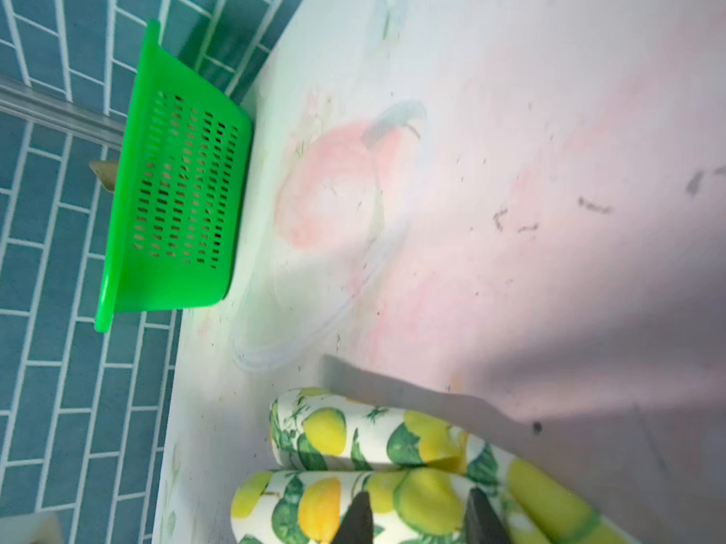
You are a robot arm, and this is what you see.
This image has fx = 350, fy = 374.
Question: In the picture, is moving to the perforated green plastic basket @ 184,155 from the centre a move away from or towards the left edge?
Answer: towards

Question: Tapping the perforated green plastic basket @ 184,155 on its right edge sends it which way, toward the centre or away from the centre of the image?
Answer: away from the centre

